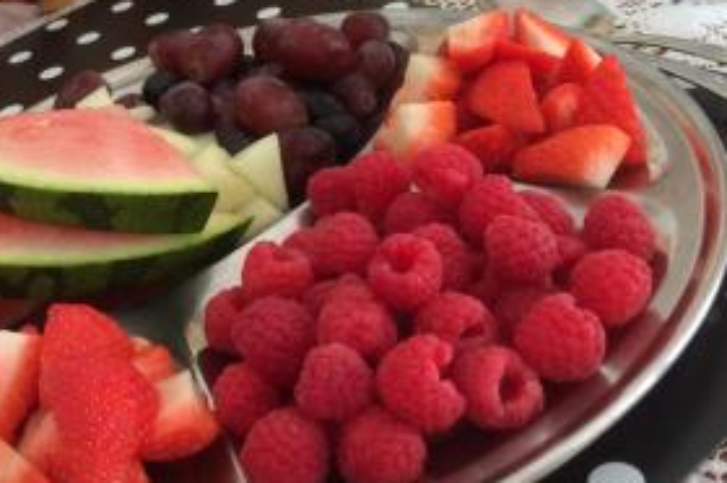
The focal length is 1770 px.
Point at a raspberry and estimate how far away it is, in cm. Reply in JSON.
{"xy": [421, 385], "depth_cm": 48.1}
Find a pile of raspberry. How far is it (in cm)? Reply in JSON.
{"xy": [414, 318], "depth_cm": 50.7}
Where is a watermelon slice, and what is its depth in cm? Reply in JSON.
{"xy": [37, 255], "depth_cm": 57.4}
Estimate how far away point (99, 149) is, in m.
0.616
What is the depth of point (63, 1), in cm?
97.0
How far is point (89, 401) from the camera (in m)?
0.502
